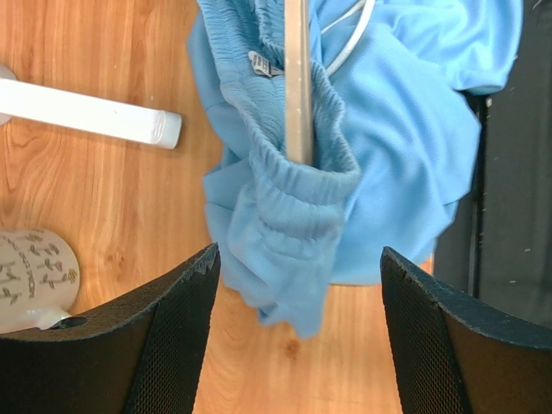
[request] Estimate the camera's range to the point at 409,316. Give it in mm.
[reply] 106 millimeters
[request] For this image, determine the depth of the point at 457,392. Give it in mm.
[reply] 73 millimeters
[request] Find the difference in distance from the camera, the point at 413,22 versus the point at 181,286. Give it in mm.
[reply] 174 millimeters
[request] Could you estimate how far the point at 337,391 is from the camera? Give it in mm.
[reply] 311 millimeters
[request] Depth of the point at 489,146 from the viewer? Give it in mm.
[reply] 302 millimeters
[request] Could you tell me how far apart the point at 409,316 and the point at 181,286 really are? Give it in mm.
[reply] 65 millimeters
